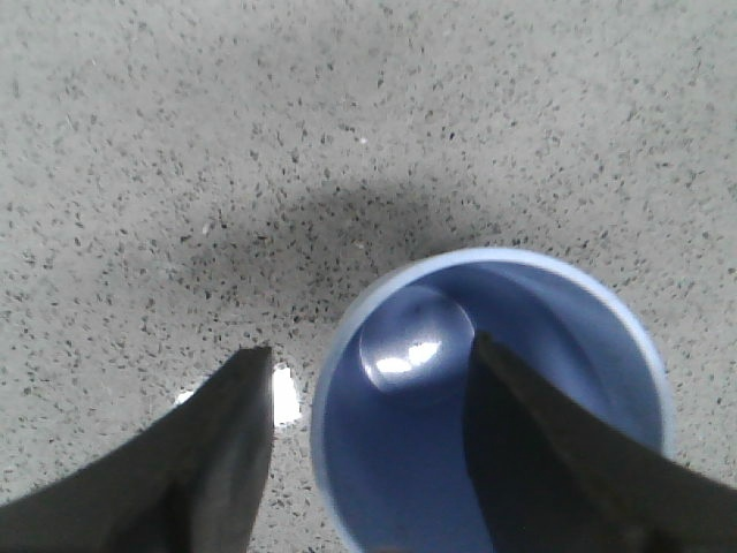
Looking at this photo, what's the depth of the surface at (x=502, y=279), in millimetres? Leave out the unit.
174
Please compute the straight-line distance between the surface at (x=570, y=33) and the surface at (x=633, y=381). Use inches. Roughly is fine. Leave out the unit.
6
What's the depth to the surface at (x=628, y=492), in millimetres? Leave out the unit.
67
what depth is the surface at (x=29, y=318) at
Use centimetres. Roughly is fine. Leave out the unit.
22
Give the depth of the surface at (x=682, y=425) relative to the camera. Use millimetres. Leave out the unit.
233
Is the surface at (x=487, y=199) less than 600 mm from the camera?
yes
